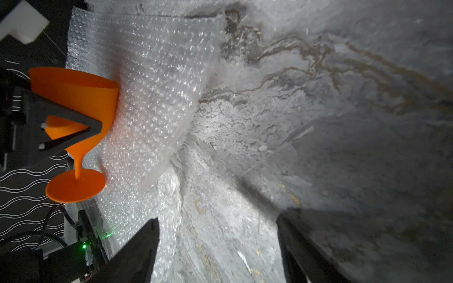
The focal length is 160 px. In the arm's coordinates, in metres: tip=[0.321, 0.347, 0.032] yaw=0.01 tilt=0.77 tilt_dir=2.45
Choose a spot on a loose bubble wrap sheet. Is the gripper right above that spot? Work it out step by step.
Loose bubble wrap sheet: pixel (151, 85)
Going straight down, the gripper lands at: (241, 214)
Error right in the image: about -0.105 m
Error up in the image: about 0.104 m
Image right, in the arm's axes = (cos(yaw), sin(yaw)) = (cos(0.01), sin(0.01)) = (1.000, 0.010)
Image up, in the arm's axes = (-sin(yaw), cos(yaw)) = (-0.010, 1.000)
Move = error right * image right + error up * image up = -0.105 * (1.000, 0.010) + 0.104 * (-0.010, 1.000) = (-0.106, 0.103) m
New position = tip + move = (0.321, 0.347) + (-0.106, 0.103) = (0.215, 0.450) m
Length of the move = sqrt((-0.106)^2 + 0.103^2) = 0.148 m
Lined up (within 0.02 m)? 0.148 >= 0.02, so no
